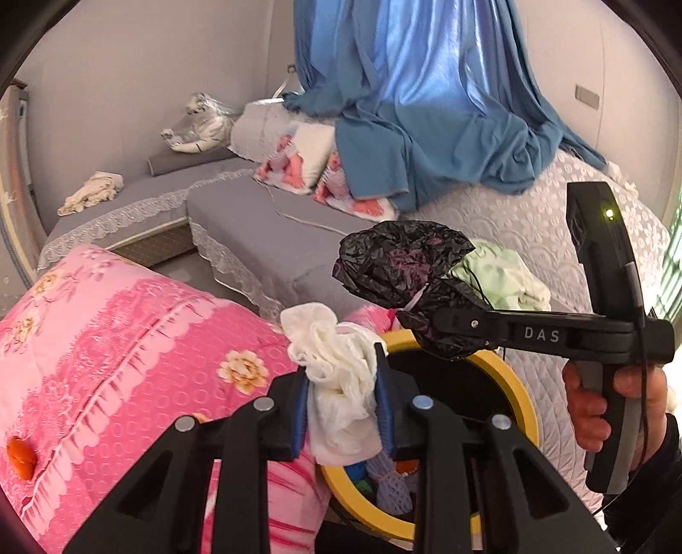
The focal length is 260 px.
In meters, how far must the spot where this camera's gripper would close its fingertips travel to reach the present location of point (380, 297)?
0.083

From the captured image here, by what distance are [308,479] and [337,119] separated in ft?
4.453

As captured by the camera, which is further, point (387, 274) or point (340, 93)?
point (340, 93)

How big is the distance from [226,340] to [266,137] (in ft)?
5.410

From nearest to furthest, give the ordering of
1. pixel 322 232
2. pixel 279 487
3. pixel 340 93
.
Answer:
pixel 279 487, pixel 322 232, pixel 340 93

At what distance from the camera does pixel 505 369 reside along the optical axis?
0.970 ft

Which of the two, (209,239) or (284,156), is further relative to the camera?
(284,156)

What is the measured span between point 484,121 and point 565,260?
1.915 feet

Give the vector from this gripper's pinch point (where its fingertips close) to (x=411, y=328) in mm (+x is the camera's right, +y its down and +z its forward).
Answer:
(54, -4, 66)

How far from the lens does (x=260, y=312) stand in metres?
0.715

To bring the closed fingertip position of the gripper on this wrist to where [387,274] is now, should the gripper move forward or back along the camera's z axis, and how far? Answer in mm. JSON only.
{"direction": "forward", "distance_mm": 69}

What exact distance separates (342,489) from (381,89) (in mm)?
1354

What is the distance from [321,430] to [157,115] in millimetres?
2354

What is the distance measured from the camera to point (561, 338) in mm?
95

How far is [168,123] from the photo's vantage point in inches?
56.21

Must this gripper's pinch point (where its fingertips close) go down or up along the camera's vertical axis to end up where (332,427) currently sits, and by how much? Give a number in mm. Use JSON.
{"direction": "down", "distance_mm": 20}

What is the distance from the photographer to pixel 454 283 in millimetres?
190

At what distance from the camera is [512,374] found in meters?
0.287

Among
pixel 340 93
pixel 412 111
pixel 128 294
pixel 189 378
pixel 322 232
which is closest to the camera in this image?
pixel 189 378

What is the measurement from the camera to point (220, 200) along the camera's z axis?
98.1 cm

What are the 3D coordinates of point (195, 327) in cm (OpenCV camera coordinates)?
(-16.8, 4.4, 26.6)

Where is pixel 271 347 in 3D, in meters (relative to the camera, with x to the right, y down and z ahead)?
(-0.075, 0.062, 0.268)

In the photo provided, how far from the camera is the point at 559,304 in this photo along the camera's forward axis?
0.632m

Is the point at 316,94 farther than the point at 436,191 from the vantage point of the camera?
Yes

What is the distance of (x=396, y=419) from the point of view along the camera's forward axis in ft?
0.235

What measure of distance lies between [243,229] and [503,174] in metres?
0.859

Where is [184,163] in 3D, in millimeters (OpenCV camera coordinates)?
(-1176, -942, 1531)
